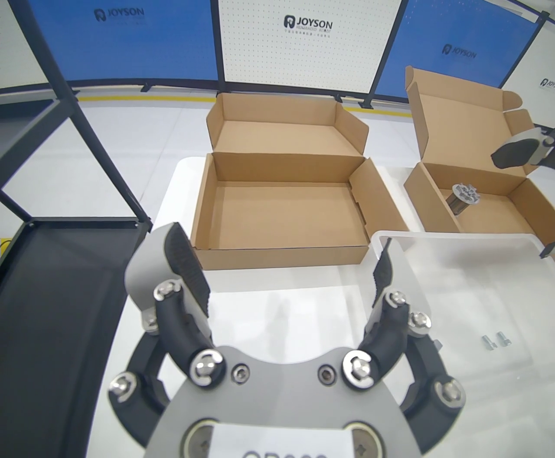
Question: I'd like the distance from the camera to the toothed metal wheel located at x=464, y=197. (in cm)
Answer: 40.0 cm

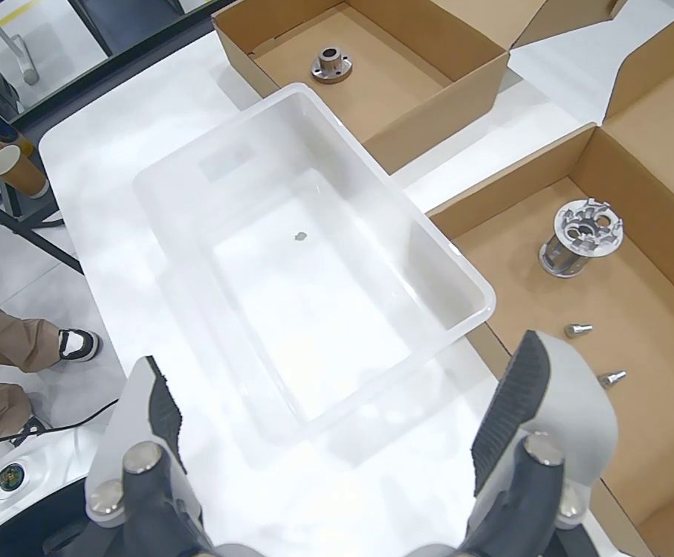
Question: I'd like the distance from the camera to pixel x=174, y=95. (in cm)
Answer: 54.5 cm

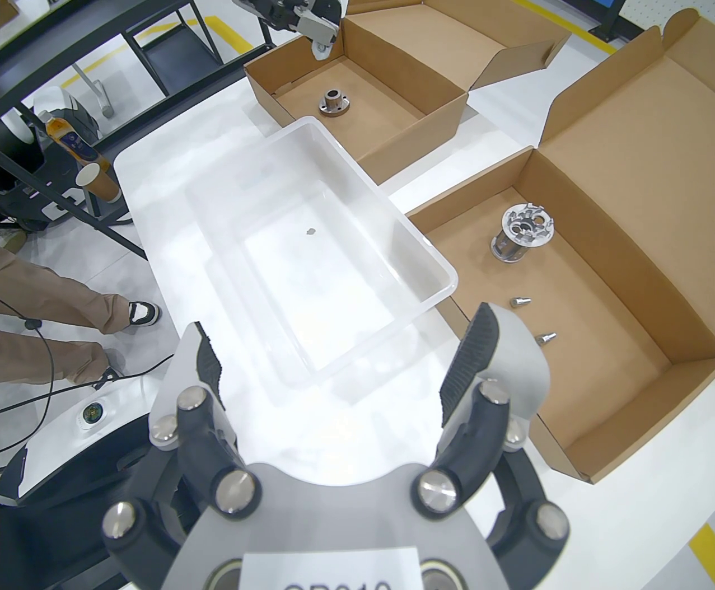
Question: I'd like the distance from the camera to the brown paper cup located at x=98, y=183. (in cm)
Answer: 66.4 cm

